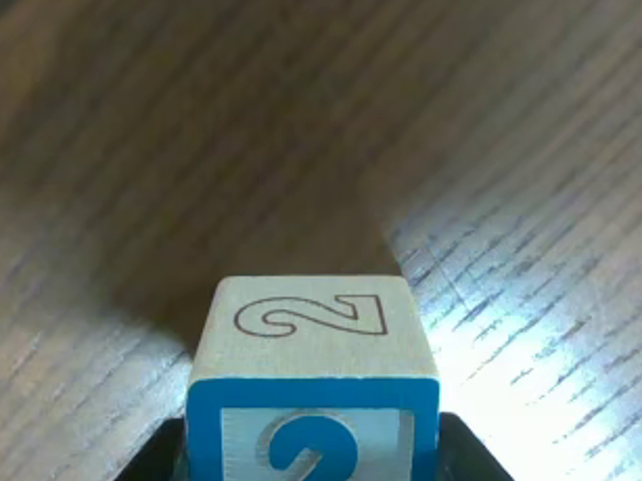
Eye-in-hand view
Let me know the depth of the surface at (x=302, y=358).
approximately 8.1 centimeters
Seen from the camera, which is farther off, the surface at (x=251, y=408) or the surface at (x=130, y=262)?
the surface at (x=130, y=262)
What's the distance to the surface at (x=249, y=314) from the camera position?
approximately 9.2 centimeters
